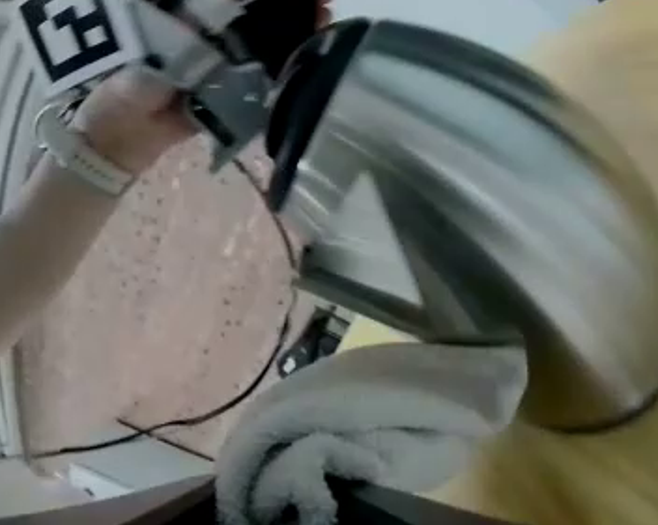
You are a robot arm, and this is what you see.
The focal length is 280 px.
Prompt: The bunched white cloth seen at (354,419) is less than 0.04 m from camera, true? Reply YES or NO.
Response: NO

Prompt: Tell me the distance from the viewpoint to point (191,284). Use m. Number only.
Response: 1.503

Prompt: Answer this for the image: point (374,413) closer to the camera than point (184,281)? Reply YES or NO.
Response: YES

